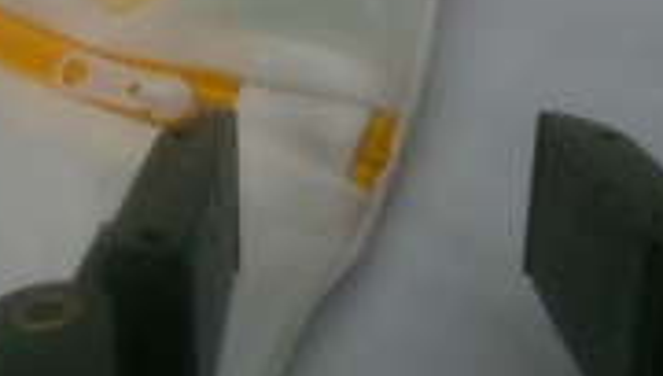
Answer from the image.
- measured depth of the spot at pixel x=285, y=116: 13.2cm.
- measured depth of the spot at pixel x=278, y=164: 12.7cm.
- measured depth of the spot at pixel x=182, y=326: 7.3cm.
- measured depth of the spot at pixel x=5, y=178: 14.0cm.
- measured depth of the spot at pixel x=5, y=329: 6.5cm.
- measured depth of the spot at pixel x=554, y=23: 15.0cm.
